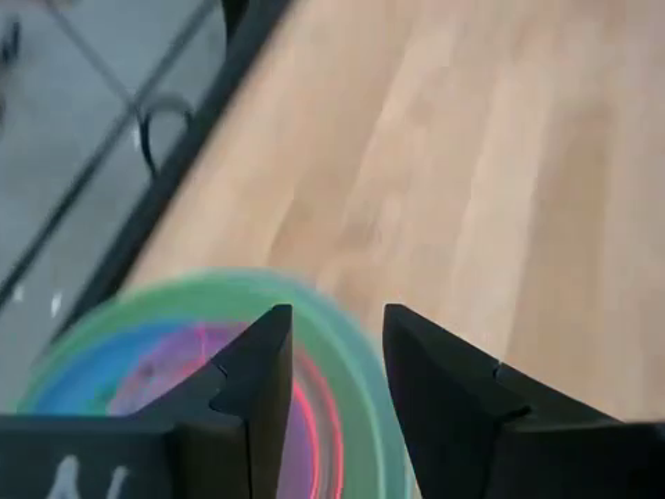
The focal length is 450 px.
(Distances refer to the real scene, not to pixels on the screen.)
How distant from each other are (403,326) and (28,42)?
3.00 m

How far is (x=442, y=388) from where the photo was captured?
7.4 centimetres

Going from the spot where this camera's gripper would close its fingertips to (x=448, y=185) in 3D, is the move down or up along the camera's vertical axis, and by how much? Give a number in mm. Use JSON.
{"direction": "up", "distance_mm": 73}

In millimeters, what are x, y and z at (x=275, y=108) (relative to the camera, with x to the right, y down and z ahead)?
(-59, -143, 454)

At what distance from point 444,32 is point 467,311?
30.8cm

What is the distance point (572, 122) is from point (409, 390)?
37.7cm

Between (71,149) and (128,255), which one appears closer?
(128,255)

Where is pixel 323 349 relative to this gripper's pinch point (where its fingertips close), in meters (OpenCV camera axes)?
(-0.007, 0.042, 0.170)

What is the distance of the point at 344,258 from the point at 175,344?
0.467ft

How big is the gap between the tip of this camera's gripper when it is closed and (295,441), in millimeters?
160

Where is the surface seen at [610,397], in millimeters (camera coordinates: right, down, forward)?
(166, 89, 279)

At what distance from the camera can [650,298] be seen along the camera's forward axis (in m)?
0.31

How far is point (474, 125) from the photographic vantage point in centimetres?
40.4

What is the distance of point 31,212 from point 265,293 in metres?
1.78

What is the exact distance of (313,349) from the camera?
0.28 metres

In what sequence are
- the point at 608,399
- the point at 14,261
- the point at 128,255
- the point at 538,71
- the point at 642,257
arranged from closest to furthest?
the point at 608,399 → the point at 642,257 → the point at 128,255 → the point at 538,71 → the point at 14,261

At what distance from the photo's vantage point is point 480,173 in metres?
0.38

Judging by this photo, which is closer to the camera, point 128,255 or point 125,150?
point 128,255

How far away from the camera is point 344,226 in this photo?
370 mm

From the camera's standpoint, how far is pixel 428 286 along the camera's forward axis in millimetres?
333

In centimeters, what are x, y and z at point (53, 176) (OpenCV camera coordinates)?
(-114.4, -29.9, 174.7)

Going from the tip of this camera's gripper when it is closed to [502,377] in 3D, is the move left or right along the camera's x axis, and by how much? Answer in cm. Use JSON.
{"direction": "right", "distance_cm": 2.5}

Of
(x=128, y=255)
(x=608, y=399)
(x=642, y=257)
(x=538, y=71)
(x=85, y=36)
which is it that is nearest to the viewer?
(x=608, y=399)

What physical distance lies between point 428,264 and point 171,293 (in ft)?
0.62

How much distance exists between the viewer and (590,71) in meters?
0.41

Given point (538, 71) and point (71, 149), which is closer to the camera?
point (538, 71)

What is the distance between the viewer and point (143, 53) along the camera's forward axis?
2.07m
